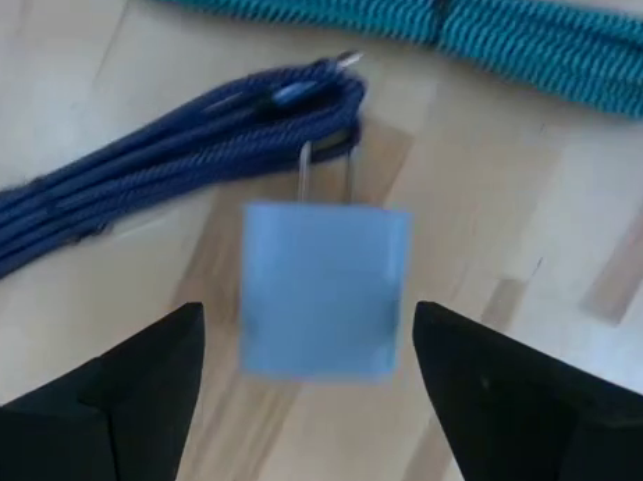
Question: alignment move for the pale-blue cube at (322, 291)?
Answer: Right 0.2 centimeters, up 0.6 centimeters.

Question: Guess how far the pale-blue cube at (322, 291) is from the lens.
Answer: 11.2 centimeters.

